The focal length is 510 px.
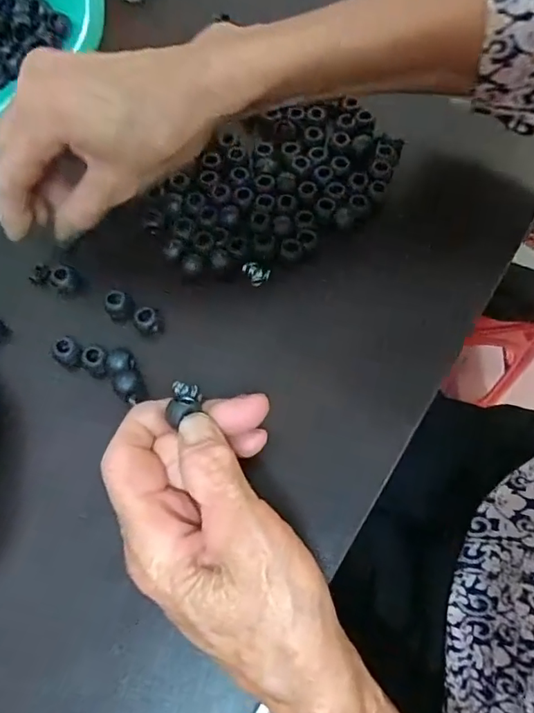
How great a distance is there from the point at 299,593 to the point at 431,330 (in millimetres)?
172

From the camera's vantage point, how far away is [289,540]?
0.626 feet

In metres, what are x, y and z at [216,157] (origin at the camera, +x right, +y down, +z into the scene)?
(-0.032, -0.127, 0.324)

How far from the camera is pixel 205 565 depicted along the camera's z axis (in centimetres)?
19.0

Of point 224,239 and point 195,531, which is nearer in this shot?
point 195,531

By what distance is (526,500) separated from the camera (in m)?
0.342

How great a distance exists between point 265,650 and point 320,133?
0.296 meters

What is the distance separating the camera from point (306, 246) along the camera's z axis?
11.87 inches

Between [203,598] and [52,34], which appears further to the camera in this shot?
[52,34]

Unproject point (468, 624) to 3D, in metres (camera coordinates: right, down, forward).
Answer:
(0.136, 0.180, 0.340)

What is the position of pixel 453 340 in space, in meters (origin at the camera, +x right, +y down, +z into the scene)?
(0.107, -0.009, 0.290)

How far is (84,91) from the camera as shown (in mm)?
227

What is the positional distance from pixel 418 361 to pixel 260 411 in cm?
11.1

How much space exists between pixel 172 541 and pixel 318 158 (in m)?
0.249

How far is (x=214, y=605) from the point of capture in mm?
180

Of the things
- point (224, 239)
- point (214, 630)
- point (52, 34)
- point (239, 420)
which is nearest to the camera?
point (214, 630)

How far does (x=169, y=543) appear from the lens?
0.622 ft

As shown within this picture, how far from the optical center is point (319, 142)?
0.331 meters

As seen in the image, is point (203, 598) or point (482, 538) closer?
point (203, 598)

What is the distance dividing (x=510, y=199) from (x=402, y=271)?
85mm

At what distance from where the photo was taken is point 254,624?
17.8 cm

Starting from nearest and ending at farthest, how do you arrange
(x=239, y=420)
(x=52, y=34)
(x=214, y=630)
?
(x=214, y=630) → (x=239, y=420) → (x=52, y=34)
